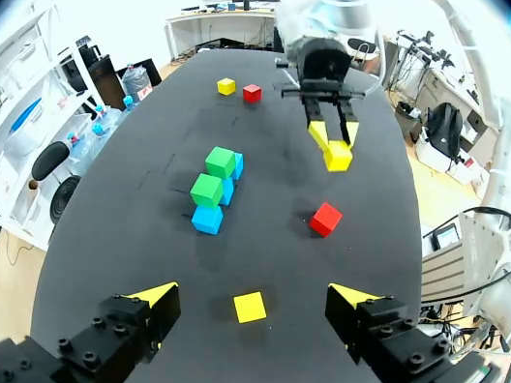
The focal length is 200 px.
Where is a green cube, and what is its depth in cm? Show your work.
Pixel: (207, 191)
Endpoints: (203, 205), (210, 175)
Size in pixels = √((210 − 203)² + (205 − 175)²) = 31 px
Physical size ≈ 3.8 cm
Distance from the camera = focal length × physical size / size in pixels = 200 × 3.8 / 31 = 24.5 cm
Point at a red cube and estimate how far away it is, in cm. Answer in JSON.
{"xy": [327, 217], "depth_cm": 25.5}
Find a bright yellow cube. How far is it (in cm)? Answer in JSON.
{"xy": [248, 305], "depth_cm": 20.9}
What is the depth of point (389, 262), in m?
0.251
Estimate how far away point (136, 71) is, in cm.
136.9
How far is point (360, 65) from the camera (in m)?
1.519
